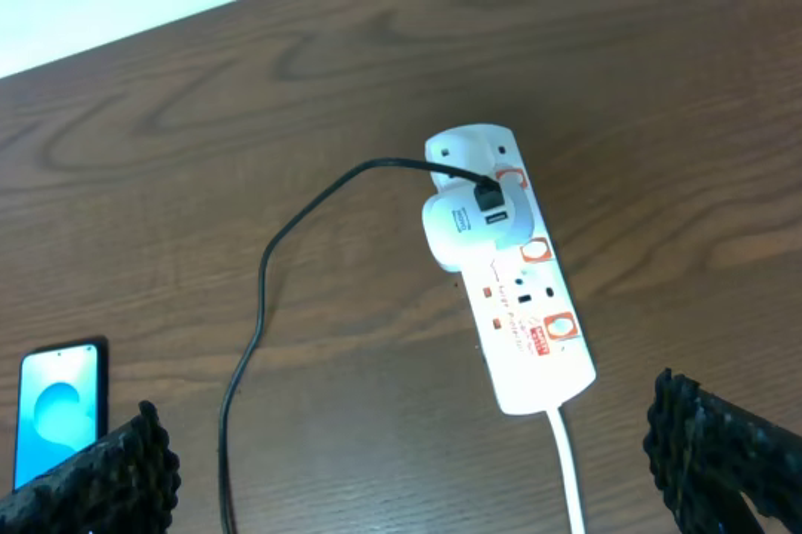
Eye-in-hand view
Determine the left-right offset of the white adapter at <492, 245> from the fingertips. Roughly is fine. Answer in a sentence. Relative to the jaws, the side-to-side position of the white adapter at <492, 245> is 6 centimeters right.
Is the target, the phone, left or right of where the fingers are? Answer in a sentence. For alignment with the phone, the direction of travel is left.
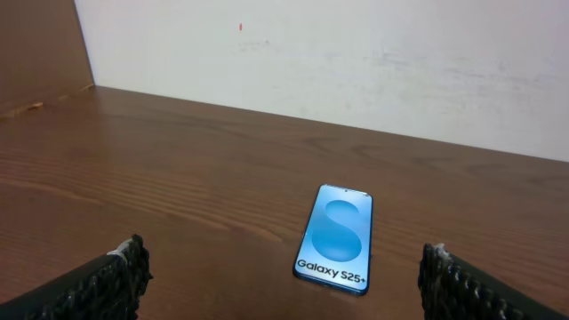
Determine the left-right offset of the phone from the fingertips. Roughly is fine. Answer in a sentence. Relative to the jaws, the side-to-side position of the phone is 5 centimeters right.
